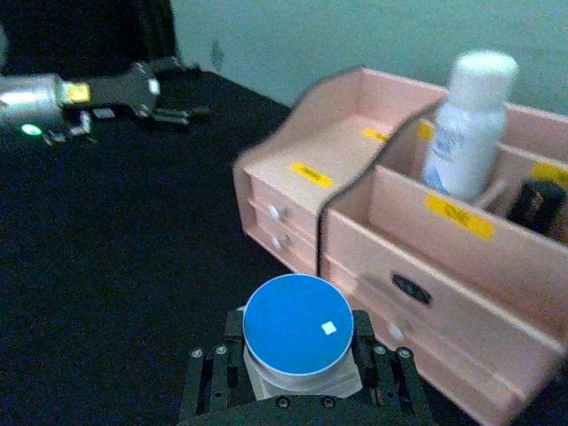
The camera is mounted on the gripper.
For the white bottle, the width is 44 mm.
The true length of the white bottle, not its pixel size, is 96 mm.
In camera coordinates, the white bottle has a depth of 224 mm.
